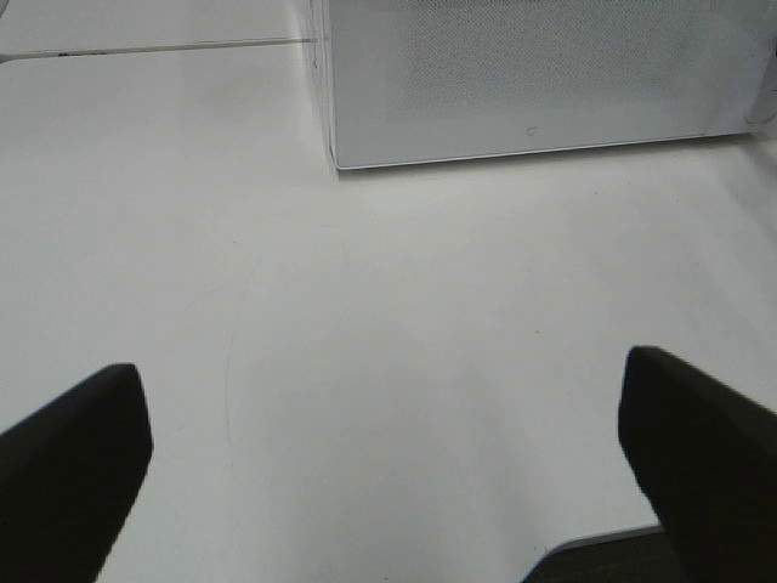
left/right shift for the microwave near [534, 73] ... 0.12 meters to the right.
the microwave near [534, 73] vertical alignment error from the gripper axis, hand camera ... 0.04 meters up.
